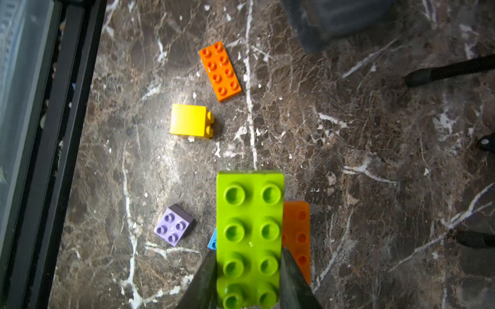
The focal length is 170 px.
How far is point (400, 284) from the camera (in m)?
0.224
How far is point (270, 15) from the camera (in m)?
0.227
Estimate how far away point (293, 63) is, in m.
0.226
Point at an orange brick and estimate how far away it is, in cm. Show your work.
Pixel: (214, 55)
Endpoints: (210, 46), (230, 97)
Apparent span = √((230 - 210)² + (97 - 46)²) = 55 px
Actual span ≈ 6.5 cm
Distance = focal length × actual span / apparent span = 170 × 6.5 / 55 = 20.1 cm
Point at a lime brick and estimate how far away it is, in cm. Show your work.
Pixel: (250, 192)
Endpoints: (216, 239), (281, 239)
Apparent span = 281 - 216 = 65 px
Actual span ≈ 3.0 cm
Distance = focal length × actual span / apparent span = 170 × 3.0 / 65 = 7.8 cm
